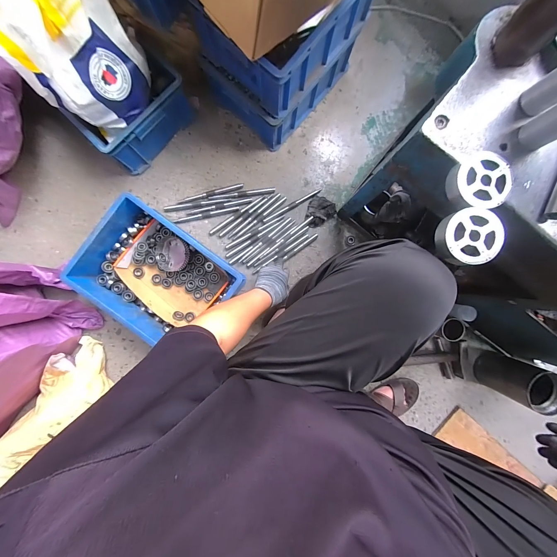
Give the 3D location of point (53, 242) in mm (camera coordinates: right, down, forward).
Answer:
(-720, -116, 761)

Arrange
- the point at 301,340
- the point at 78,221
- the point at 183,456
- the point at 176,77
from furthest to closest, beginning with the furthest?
the point at 78,221
the point at 176,77
the point at 301,340
the point at 183,456

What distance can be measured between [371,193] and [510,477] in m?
0.588

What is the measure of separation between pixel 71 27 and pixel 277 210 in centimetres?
58.3

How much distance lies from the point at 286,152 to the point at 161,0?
17.00 inches

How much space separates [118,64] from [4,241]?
0.666 metres

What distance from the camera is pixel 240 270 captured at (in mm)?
777

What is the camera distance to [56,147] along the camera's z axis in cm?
76.8

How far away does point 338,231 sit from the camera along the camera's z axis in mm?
793

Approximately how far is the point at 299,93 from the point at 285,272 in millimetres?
487

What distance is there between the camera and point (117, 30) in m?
0.506

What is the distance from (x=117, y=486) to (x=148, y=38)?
979mm

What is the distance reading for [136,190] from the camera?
2.558 feet

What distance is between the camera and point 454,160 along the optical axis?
0.352m

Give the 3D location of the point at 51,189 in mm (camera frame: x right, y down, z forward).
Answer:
(-735, -289, 769)

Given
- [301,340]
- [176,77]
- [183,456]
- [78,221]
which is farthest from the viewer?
[78,221]

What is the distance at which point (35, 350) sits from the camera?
59.5 centimetres

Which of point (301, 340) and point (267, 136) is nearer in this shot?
point (301, 340)

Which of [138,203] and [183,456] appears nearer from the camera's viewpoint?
[183,456]

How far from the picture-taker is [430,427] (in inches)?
31.74

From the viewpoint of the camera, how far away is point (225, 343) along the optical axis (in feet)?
1.353

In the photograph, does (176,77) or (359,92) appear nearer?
(176,77)

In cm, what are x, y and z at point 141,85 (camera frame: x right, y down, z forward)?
(-34.4, -48.2, 59.5)
